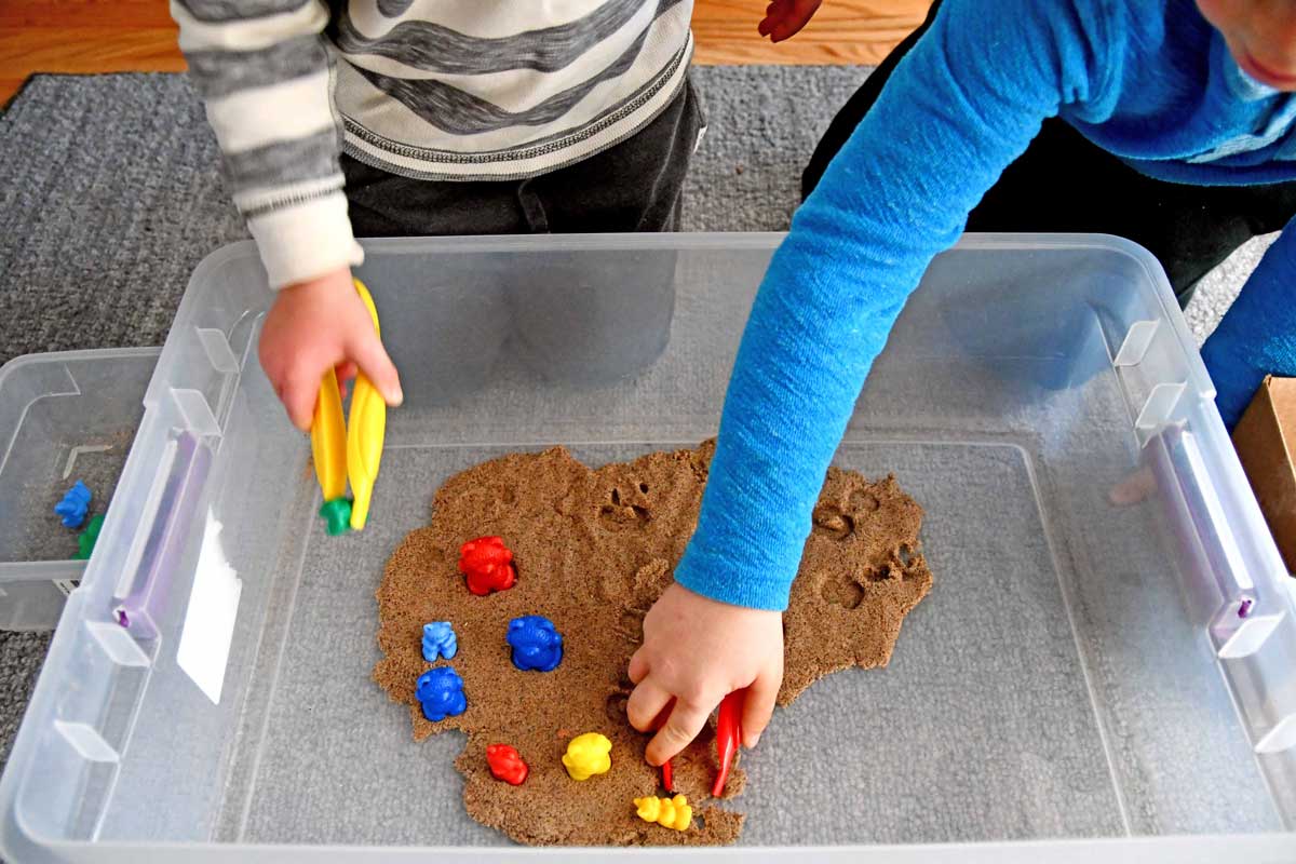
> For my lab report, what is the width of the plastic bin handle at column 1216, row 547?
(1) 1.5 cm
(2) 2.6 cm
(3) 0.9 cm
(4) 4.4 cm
4
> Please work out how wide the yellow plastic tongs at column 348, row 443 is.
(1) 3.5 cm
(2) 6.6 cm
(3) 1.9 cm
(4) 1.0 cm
1
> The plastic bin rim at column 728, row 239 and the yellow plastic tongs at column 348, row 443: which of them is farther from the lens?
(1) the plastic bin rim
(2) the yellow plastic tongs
1
